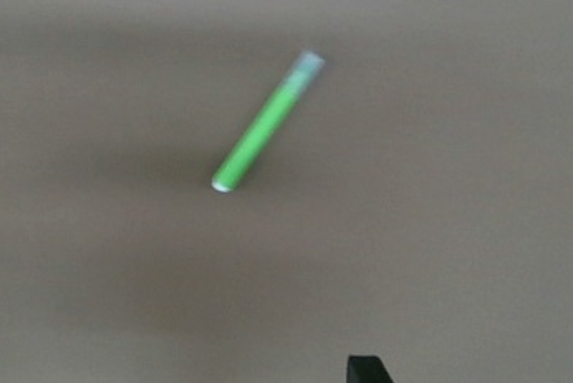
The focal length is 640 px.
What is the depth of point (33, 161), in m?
0.52
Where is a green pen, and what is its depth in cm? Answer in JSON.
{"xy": [280, 103], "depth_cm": 49.8}
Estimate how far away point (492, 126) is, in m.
0.50
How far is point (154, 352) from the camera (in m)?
0.58
